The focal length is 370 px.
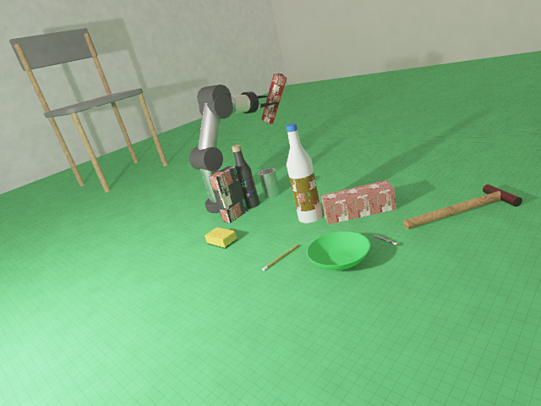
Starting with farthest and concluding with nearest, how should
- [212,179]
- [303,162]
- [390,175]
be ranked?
[390,175] → [212,179] → [303,162]

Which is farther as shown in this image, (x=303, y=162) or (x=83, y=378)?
(x=303, y=162)

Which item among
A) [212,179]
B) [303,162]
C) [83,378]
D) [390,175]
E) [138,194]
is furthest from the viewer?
[138,194]

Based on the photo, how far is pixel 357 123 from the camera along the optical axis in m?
2.083

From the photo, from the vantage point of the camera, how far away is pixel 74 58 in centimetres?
216.0

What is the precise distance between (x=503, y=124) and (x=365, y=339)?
1.301 m

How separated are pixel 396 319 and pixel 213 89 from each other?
0.953 metres

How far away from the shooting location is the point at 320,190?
1.344 m

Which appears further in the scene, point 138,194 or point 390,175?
point 138,194

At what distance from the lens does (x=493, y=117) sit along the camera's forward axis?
1.637 metres

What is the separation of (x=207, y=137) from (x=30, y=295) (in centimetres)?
75.2

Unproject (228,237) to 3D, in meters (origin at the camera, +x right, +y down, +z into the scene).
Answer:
(-0.127, 0.104, 1.112)

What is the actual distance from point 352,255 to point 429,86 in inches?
81.81

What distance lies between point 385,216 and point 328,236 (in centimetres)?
21.1

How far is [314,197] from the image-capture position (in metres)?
1.115

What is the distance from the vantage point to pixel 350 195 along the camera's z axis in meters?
1.081

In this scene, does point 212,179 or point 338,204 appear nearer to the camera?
point 338,204

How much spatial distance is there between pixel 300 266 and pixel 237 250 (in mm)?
226

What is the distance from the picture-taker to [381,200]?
42.31 inches

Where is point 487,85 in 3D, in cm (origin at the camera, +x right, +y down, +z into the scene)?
(129.3, -69.8, 219.2)

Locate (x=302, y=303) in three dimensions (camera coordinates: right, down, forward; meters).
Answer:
(0.070, 0.220, 0.807)

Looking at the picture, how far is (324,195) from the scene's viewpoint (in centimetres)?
112.4

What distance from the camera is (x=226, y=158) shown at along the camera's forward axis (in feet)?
6.746
